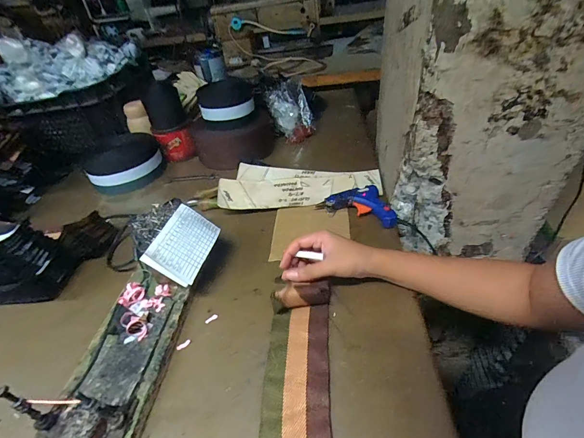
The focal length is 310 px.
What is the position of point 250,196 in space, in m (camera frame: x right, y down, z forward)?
(-0.081, -0.044, 0.608)

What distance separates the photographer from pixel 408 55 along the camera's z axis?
15.53 inches

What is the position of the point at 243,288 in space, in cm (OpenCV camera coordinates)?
(-7.3, 10.5, 47.2)

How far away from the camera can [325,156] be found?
0.814 meters

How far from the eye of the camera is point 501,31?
0.312 m

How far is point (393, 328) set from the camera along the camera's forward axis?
1.300 feet

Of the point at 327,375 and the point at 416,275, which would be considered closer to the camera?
the point at 327,375

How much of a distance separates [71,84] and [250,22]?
746 mm

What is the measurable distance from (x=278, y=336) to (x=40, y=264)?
37.5 cm

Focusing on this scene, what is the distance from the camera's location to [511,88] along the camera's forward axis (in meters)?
0.343

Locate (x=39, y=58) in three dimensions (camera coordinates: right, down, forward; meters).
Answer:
(-0.665, -0.424, 0.820)

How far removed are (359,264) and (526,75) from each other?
0.280 meters

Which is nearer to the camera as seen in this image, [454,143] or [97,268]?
[454,143]

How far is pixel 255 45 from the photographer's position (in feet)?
4.541

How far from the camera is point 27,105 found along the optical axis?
75.4 centimetres

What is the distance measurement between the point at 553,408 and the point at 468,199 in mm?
266

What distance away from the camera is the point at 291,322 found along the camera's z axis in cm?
41.3

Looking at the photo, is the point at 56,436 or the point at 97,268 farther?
the point at 97,268

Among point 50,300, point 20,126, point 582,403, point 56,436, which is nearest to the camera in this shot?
point 582,403

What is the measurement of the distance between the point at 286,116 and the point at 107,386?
661 mm

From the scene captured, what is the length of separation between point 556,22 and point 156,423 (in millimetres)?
581

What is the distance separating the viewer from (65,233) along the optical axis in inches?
19.99

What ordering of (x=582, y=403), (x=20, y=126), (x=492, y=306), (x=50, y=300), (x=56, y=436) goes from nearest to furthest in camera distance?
(x=582, y=403), (x=56, y=436), (x=492, y=306), (x=50, y=300), (x=20, y=126)
